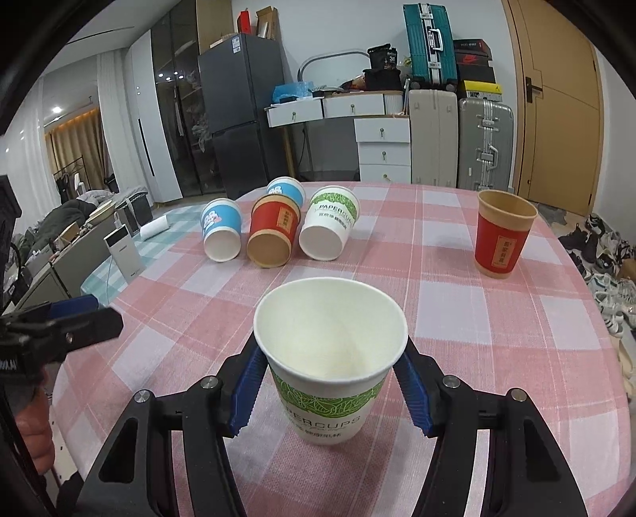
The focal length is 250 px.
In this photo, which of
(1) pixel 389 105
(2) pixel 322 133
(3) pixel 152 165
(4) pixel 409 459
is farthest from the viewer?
(3) pixel 152 165

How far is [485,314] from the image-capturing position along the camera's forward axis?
199 mm

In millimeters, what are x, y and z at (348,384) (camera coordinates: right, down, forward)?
(8, 40, 82)

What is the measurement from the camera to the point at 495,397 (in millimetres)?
67

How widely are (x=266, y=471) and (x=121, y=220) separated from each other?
119.2 centimetres

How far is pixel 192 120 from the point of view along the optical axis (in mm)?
1729

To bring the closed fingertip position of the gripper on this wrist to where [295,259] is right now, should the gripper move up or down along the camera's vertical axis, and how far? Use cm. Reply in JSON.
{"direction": "up", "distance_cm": 5.5}

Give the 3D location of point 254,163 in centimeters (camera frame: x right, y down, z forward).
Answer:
(-57.9, -87.4, 172.8)

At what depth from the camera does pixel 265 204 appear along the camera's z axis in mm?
310

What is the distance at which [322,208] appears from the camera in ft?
0.944

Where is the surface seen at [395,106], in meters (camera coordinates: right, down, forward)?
(0.421, -1.045, 1.217)

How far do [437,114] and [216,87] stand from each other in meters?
1.637

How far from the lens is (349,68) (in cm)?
139.8

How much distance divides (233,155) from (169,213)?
3.454 feet

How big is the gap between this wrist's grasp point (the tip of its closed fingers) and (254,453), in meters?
0.101

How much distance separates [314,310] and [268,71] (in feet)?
6.967

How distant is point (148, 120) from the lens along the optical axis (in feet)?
5.768

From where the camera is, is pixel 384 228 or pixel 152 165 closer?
pixel 384 228

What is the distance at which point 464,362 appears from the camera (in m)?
0.165

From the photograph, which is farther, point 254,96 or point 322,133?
point 322,133

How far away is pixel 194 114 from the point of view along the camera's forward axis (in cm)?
168.3

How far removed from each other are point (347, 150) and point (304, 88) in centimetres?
66.1

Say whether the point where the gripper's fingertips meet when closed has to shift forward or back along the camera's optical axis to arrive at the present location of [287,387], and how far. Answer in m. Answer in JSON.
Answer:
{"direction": "back", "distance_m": 0.035}

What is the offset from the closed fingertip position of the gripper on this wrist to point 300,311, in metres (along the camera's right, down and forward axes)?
(-0.016, -0.017, 0.000)

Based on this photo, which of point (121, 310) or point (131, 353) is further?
point (121, 310)

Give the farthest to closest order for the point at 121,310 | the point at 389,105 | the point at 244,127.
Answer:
the point at 244,127 > the point at 389,105 > the point at 121,310

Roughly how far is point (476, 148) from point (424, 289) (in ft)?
4.612
